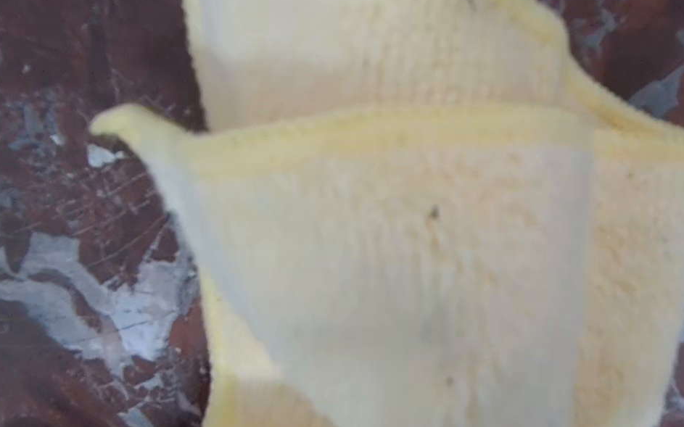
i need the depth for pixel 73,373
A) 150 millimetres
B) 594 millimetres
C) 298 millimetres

A) 150 millimetres

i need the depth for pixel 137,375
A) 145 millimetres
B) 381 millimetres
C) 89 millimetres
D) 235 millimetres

A) 145 millimetres

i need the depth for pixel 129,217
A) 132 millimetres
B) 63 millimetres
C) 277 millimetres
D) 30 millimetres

A) 132 millimetres

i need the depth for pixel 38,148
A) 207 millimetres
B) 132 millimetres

B) 132 millimetres

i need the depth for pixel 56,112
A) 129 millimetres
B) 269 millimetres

A) 129 millimetres

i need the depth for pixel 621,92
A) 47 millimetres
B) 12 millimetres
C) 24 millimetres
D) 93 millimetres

D) 93 millimetres

